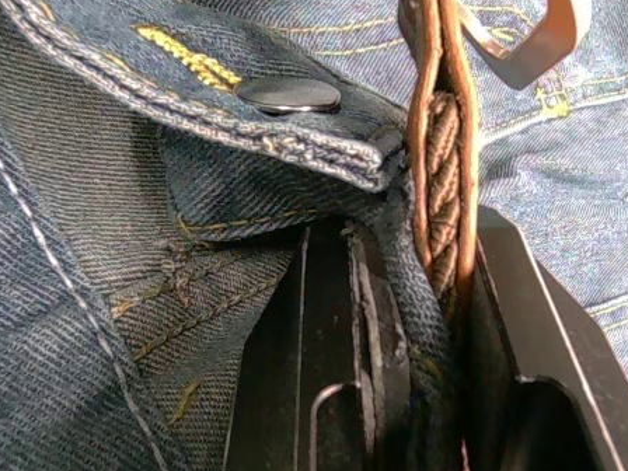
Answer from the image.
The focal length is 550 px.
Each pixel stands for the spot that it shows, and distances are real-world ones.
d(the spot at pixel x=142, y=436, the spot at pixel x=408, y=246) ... 52 mm
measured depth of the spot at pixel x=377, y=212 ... 82 mm
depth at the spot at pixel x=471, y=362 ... 68 mm
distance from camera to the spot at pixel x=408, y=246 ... 74 mm
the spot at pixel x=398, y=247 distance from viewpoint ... 75 mm
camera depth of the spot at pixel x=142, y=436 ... 89 mm
